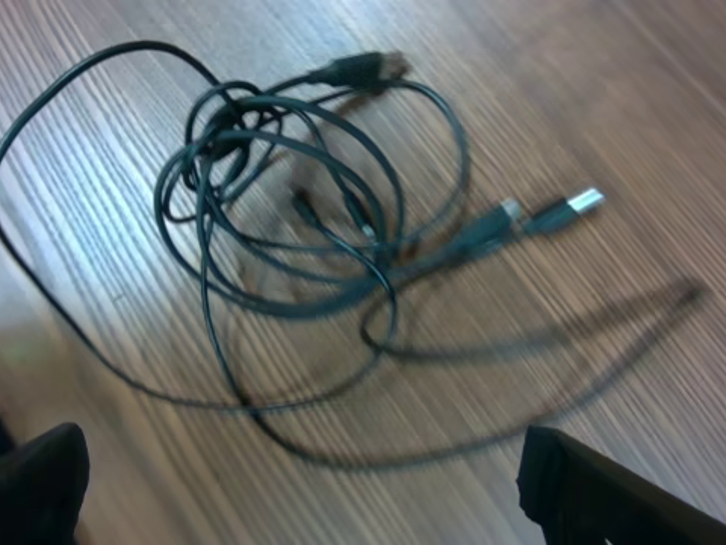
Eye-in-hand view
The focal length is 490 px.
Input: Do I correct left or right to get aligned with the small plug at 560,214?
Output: right
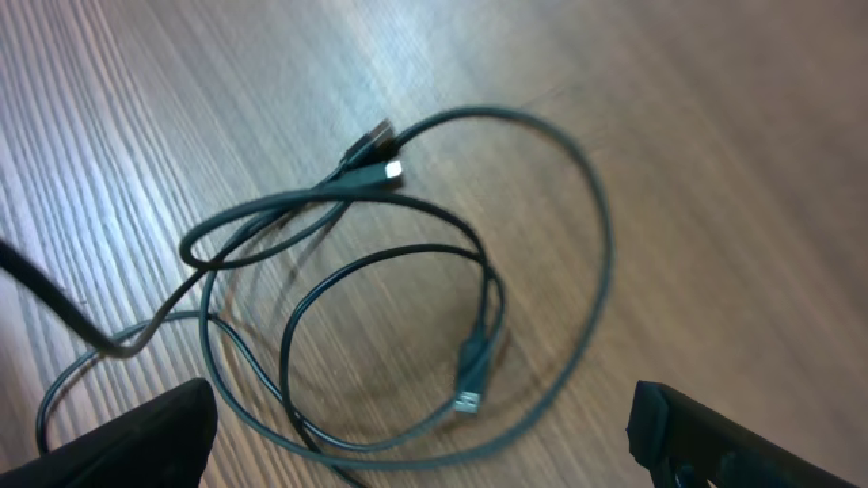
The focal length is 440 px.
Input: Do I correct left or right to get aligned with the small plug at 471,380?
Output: right
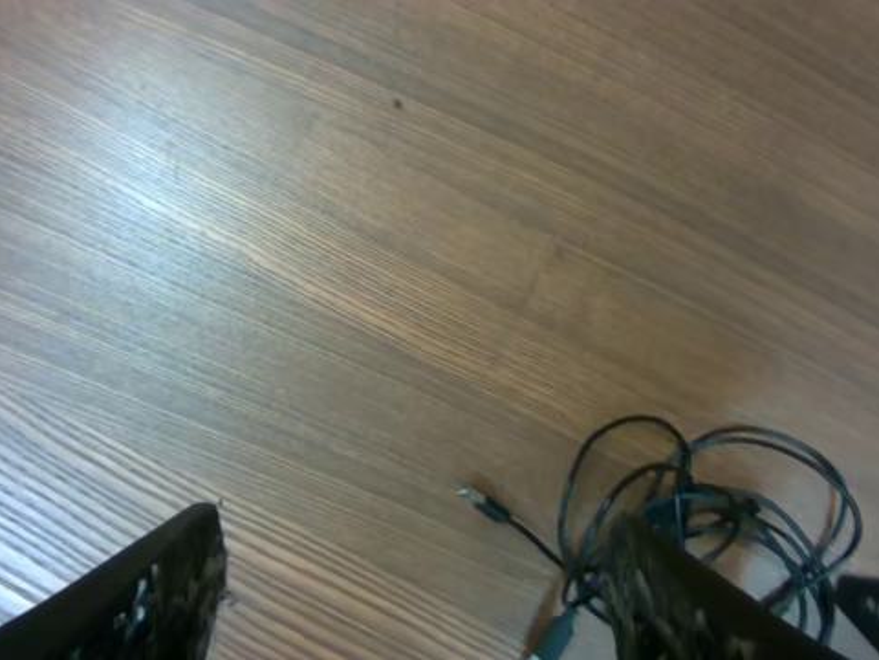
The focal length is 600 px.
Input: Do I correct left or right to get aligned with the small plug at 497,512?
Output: right
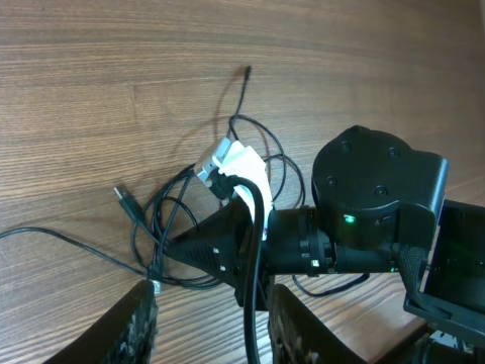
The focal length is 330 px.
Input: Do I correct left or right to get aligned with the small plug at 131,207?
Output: left
